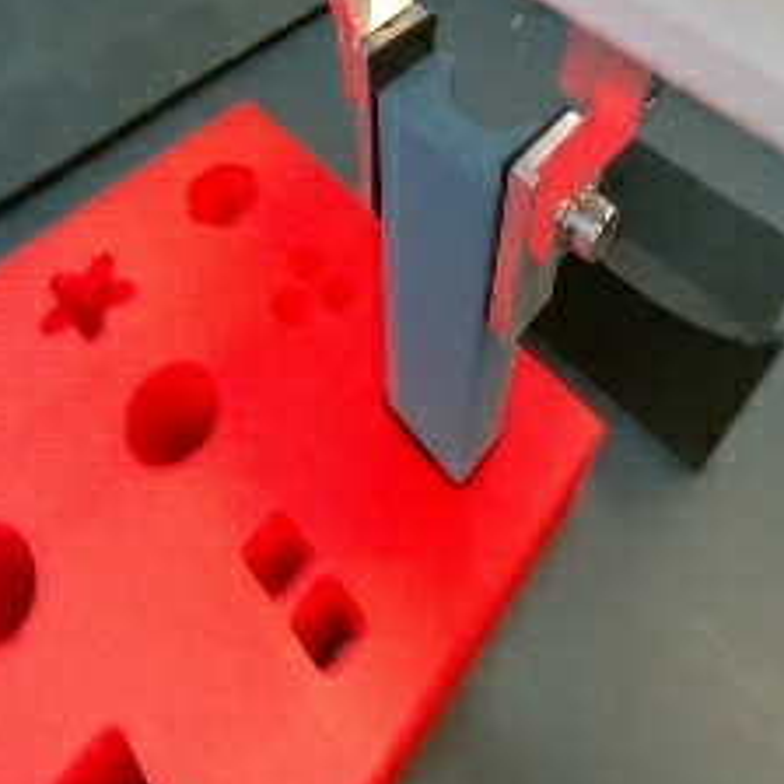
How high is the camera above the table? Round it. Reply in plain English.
The lens's height over the table is 9 inches.
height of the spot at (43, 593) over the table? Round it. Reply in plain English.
The spot at (43, 593) is 2 inches above the table.
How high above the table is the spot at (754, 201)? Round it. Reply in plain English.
Measured up from the table, the spot at (754, 201) is at 0 inches.
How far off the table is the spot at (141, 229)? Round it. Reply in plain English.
Relative to the table, the height of the spot at (141, 229) is 2 inches.
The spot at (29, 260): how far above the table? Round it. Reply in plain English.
The spot at (29, 260) is 2 inches above the table.
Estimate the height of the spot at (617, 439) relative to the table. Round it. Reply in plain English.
Measured up from the table, the spot at (617, 439) is at 0 inches.
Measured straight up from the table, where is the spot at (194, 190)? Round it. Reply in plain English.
Measured up from the table, the spot at (194, 190) is at 2 inches.
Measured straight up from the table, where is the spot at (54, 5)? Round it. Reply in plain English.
Relative to the table, the height of the spot at (54, 5) is 2 inches.
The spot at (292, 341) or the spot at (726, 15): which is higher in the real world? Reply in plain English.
The one that's higher is the spot at (726, 15).
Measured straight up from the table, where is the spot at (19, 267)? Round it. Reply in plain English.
Relative to the table, the height of the spot at (19, 267) is 2 inches.
